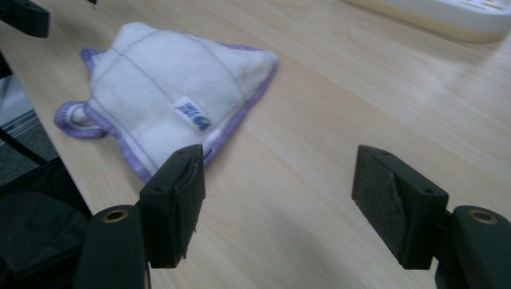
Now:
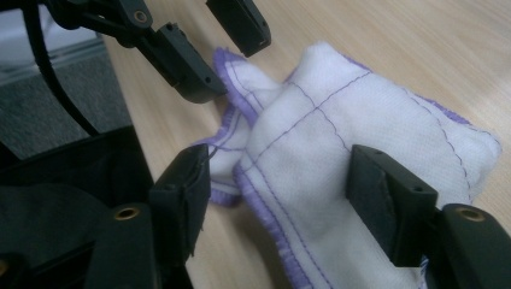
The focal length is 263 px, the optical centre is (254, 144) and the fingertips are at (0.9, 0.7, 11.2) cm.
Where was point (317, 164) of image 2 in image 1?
[124, 83]
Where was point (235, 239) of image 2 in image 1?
[104, 155]
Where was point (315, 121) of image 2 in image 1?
[120, 61]
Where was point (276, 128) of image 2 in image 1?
[99, 72]
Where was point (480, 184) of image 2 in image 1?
[247, 77]
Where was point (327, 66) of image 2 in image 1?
[129, 32]
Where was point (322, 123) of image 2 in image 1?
[124, 61]
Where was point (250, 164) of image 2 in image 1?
[90, 98]
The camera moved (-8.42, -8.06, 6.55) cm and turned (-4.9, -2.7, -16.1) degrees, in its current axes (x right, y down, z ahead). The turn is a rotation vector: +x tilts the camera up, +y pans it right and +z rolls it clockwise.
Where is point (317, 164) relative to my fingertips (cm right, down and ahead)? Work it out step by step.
Same point in image 1: (124, 83)
Lens distortion: small
Corrected for the turn = (124, 83) rotated by (4.9, 2.7, 16.1) degrees = (161, 28)
Shift in x = 161 - 317 = -156 px
Pixels from centre = 161 - 254 = -93 px
Depth = (focal length * move right - pixels from centre * move ahead) / shift = (263 * (-8.42) - (-93) * 6.55) / (-156) = (-2214.46 - (-609.15)) / (-156) = -1605.31 / (-156) = 10.3 cm
Right of the camera = (x - centre x) * depth / focal length = (317 - 254) * 10.3 / 263 = 2.5 cm
Down from the camera = (y - centre y) * depth / focal length = (164 - 144) * 10.3 / 263 = 0.8 cm
Offset = (right, down, depth) - fingertips = (2.5, 0.8, 10.3) - (0.9, 0.7, 11.2) = (1.6, 0.1, -0.9) cm
Is that point where the fingertips would close? yes
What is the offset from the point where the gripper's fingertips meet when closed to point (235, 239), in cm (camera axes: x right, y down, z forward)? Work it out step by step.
Same point in image 1: (104, 155)
Lens distortion: small
Corrected for the turn = (104, 155) rotated by (4.9, 2.7, 16.1) degrees = (125, 93)
Shift in y = 93 - 239 = -146 px
Pixels from centre = 93 - 144 = -51 px
Depth = (focal length * move down - pixels from centre * move ahead) / shift = (263 * (-8.06) - (-51) * 6.55) / (-146) = (-2119.78 - (-334.05)) / (-146) = -1785.73 / (-146) = 12.2 cm
Right of the camera = (x - centre x) * depth / focal length = (235 - 254) * 12.2 / 263 = -0.9 cm
Down from the camera = (y - centre y) * depth / focal length = (239 - 144) * 12.2 / 263 = 4.4 cm
Offset = (right, down, depth) - fingertips = (-0.9, 4.4, 12.2) - (0.9, 0.7, 11.2) = (-1.8, 3.7, 1.0) cm
Is that point where the fingertips would close? no
